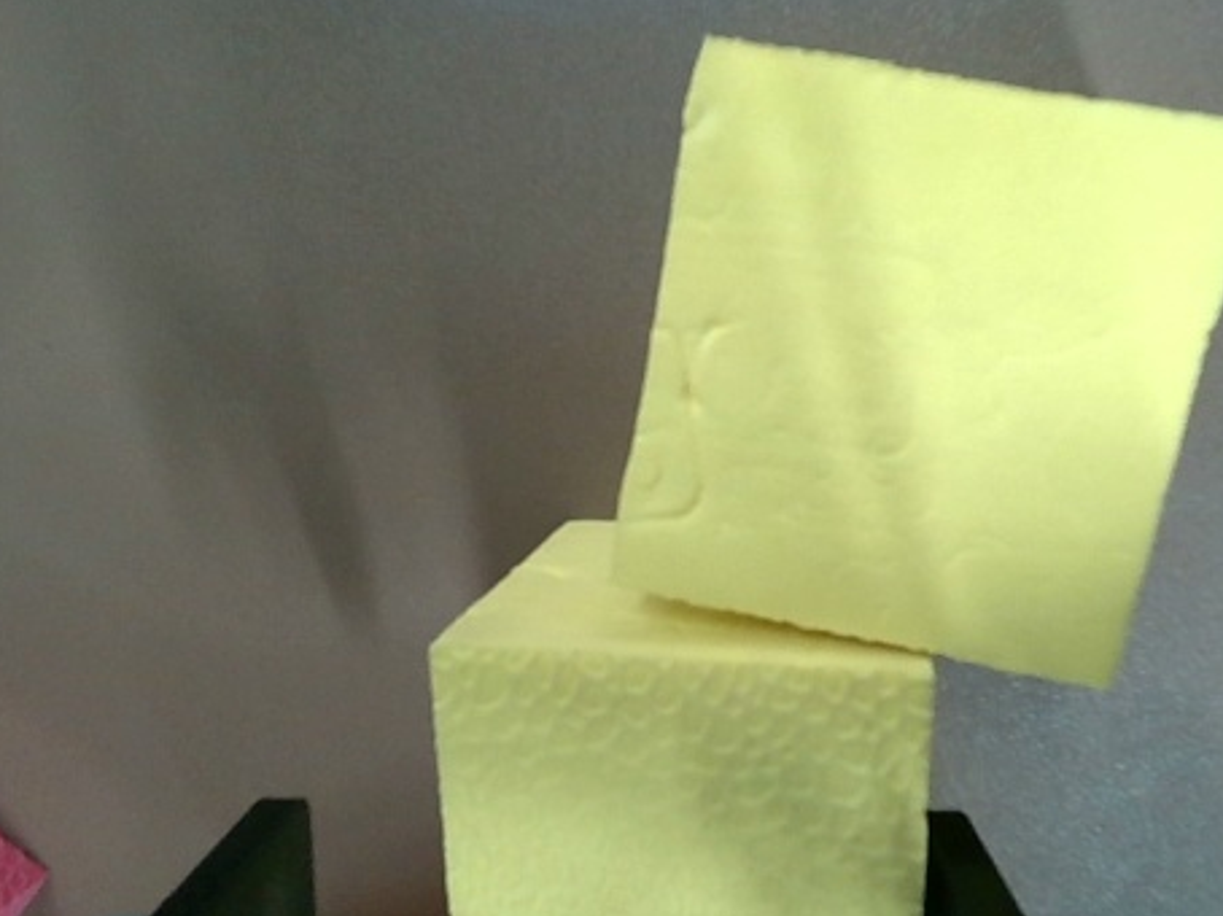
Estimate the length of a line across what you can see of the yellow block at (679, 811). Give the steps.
Physical size ≈ 5.9 cm
Opposite edges: (441, 800), (926, 823)
Size in the image = √((926 - 441)² + (823 - 800)²) = 486 px
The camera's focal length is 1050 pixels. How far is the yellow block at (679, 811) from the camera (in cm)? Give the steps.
Depth = focal length · physical size / size in the image = 1050 · 5.9 / 486 = 12.7 cm
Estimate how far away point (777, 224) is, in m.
0.113
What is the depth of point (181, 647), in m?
0.207
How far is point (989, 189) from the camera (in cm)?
10.8
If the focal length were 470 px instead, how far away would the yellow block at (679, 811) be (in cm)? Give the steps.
Depth = focal length · physical size / size in the image = 470 · 5.9 / 486 = 5.7 cm
